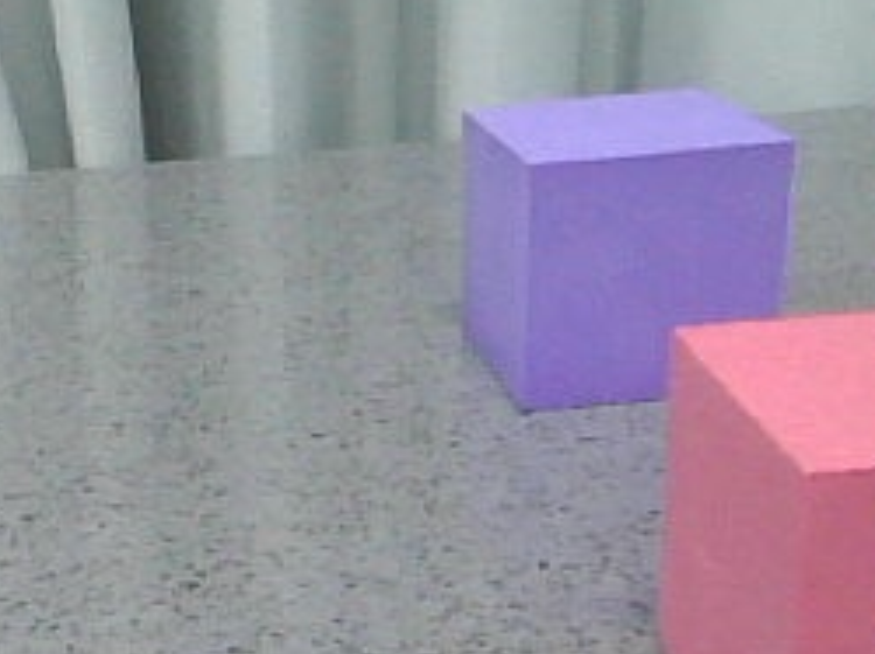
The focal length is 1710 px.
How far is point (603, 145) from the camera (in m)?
0.388
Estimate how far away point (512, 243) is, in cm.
39.7
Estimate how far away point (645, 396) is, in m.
0.403
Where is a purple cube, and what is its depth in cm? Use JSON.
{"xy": [624, 215], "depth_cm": 38.4}
